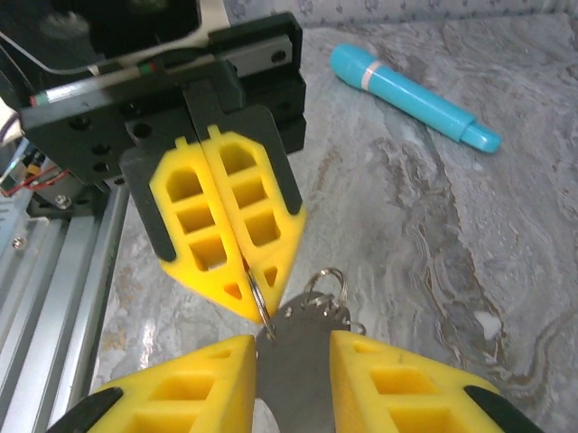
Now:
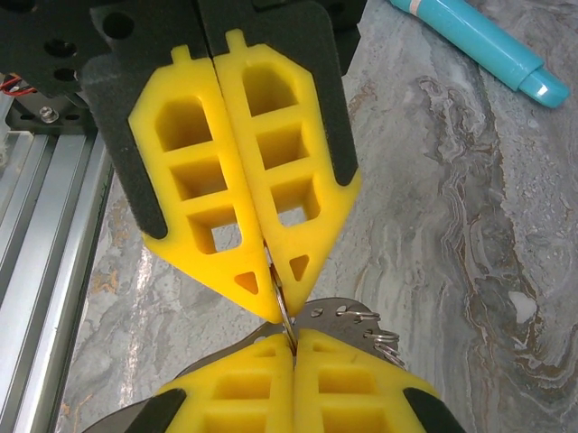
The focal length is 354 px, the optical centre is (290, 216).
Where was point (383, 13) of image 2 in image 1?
[341, 92]
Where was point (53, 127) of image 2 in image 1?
[66, 212]
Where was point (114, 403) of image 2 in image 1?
out of view
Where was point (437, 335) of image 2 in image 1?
hidden
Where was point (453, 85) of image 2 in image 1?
[406, 142]
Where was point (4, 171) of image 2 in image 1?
[25, 253]
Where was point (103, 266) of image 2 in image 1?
[112, 326]
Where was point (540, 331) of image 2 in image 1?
[507, 345]
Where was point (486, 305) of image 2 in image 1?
[455, 326]
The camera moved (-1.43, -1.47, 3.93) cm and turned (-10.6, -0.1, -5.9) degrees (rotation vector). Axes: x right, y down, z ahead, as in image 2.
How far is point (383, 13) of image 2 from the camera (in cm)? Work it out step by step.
Same point in image 1: (341, 92)
Lens distortion: small
With the camera's turn undone = (341, 92) rotated by (10.6, 0.1, 5.9) degrees = (363, 19)
Disparity in x = 363 - 383 = -20 px
Pixels from centre = 363 - 290 = 73 px
Depth = (focal length * move right - pixels from centre * move ahead) / disparity = (354 * (-1.43) - 73 * 3.93) / (-20) = (-506.22 - 286.89) / (-20) = -793.11 / (-20) = 39.7 cm
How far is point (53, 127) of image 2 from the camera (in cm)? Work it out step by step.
Same point in image 1: (66, 212)
Lens distortion: small
With the camera's turn undone = (66, 212) rotated by (10.6, 0.1, 5.9) degrees = (66, 122)
Disparity in x = 66 - 53 = 13 px
Pixels from centre = 66 - 290 = -224 px
Depth = (focal length * move right - pixels from centre * move ahead) / disparity = (354 * (-1.43) - (-224) * 3.93) / 13 = (-506.22 - (-880.32)) / 13 = 374.1 / 13 = 28.8 cm
